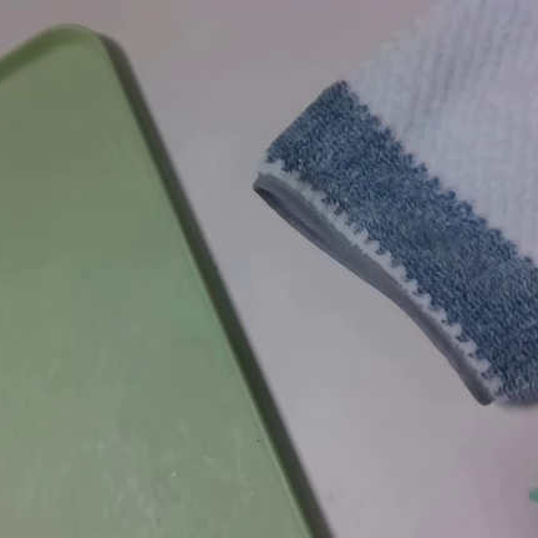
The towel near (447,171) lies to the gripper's right.
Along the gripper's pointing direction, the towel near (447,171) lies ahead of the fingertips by 0.209 meters.
